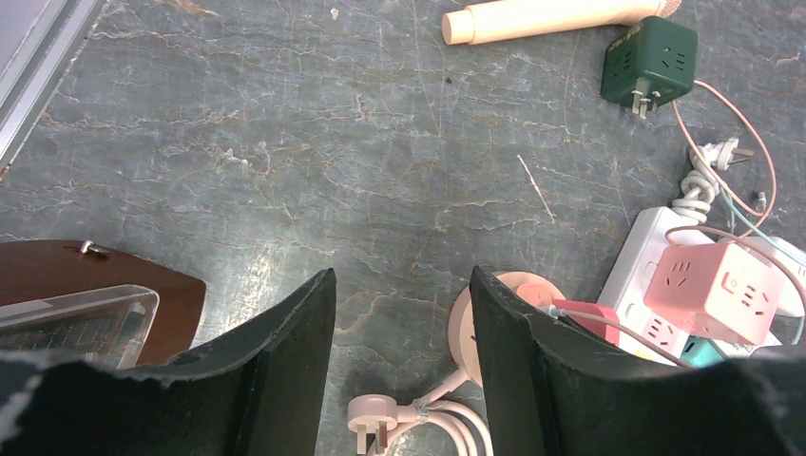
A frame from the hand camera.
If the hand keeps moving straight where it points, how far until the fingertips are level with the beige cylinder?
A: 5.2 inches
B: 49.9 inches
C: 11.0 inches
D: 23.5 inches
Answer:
C
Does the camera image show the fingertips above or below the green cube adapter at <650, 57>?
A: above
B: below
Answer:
B
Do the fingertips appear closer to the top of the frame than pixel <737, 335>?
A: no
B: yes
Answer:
B
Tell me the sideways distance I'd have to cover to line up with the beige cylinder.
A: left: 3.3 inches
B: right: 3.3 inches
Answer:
B
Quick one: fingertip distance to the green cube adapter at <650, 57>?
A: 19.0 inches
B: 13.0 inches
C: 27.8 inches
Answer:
B
